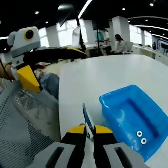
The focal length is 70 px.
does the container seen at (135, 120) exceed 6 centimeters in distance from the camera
Yes
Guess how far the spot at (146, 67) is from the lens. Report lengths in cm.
Approximately 39.6 centimeters
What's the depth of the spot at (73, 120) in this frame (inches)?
Approximately 7.0 inches
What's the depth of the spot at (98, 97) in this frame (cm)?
Approximately 23.6 centimeters
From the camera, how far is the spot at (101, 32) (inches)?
Approximately 57.5 inches
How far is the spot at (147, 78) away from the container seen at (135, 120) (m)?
Approximately 0.278 meters
